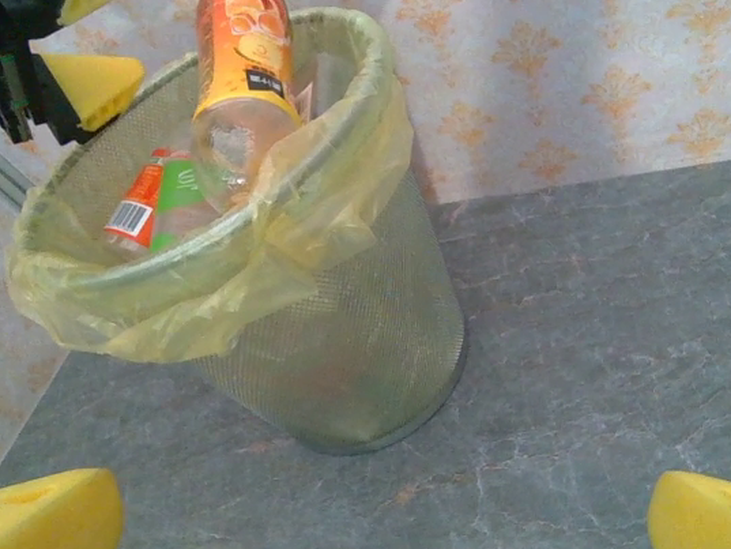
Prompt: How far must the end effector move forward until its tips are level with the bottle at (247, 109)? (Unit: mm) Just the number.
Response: 243

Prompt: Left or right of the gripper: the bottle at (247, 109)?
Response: left

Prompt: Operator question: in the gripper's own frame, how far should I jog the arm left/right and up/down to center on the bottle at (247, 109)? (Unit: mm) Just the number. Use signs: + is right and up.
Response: (-77, 36)

